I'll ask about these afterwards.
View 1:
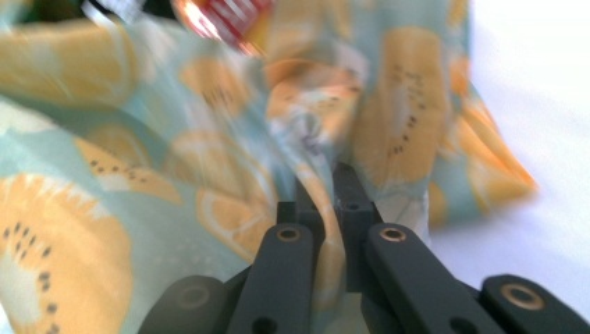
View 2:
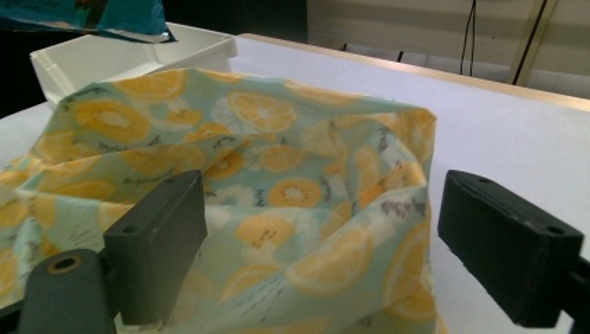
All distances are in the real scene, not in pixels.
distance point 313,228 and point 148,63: 568 millimetres
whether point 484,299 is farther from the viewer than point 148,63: No
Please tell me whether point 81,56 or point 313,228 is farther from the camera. Point 81,56
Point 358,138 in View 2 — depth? 178 millimetres
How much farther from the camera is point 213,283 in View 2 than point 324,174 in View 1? 54 millimetres
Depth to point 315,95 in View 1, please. 106 millimetres
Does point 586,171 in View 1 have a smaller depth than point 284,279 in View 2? No
